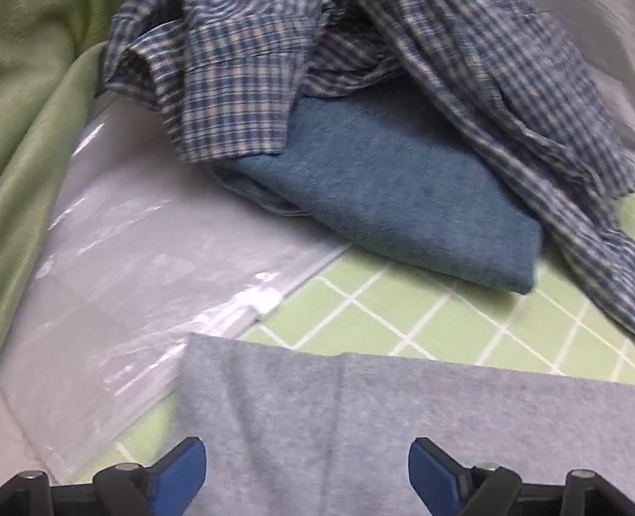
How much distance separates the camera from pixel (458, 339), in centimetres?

around 23.5 centimetres

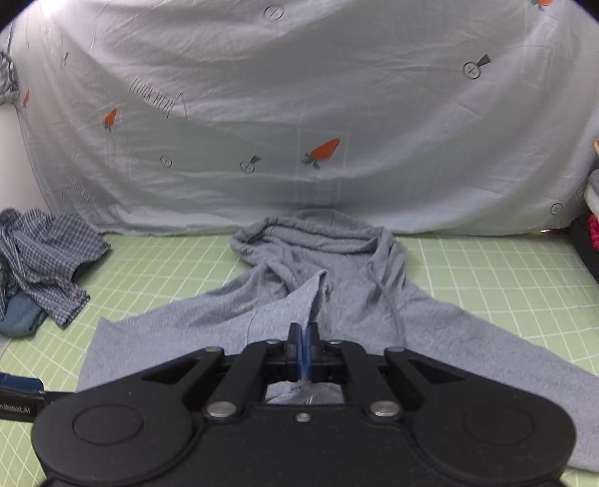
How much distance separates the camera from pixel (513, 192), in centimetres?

around 36.6 centimetres

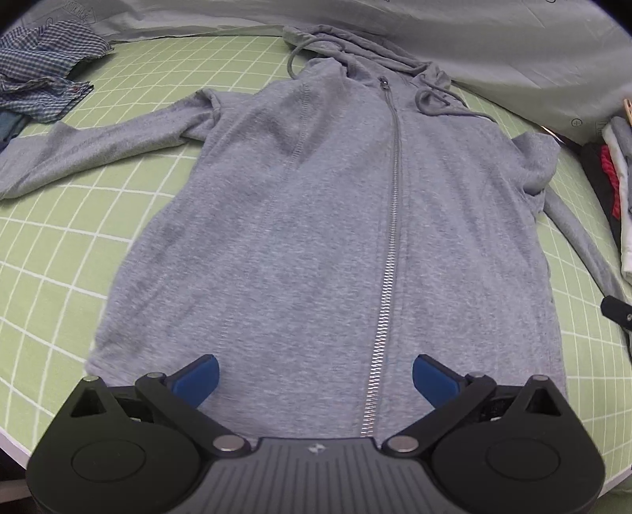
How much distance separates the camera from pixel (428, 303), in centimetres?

around 21.2 centimetres

